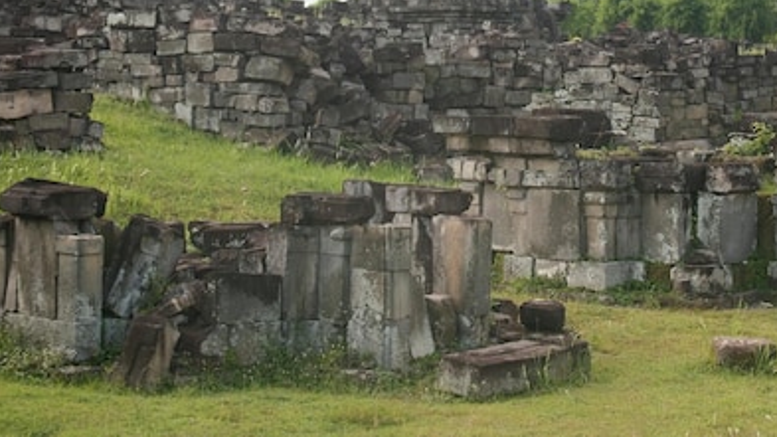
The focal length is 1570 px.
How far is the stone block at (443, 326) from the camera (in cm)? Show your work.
Endpoints: (437, 293), (448, 351)
True span: about 39.9 cm
Apparent span = sqrt((448 - 437)^2 + (351 - 293)^2) = 59 px
Depth = focal length * true span / apparent span = 1570 * 39.9 / 59 = 1061.7 cm
